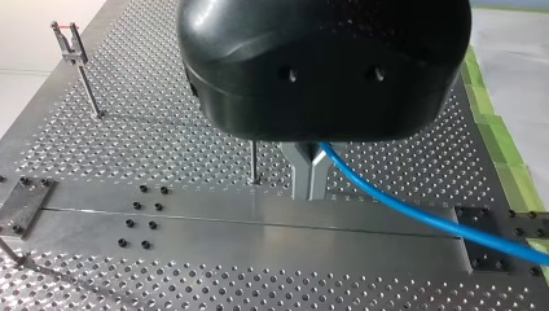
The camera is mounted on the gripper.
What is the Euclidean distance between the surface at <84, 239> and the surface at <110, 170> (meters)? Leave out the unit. 0.120
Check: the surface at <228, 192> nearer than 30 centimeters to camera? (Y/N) N.
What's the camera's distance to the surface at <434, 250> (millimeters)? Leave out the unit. 518
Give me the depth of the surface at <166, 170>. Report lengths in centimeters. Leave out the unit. 60.1
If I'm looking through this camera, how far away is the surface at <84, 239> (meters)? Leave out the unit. 0.516
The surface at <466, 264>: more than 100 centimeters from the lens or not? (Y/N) N.
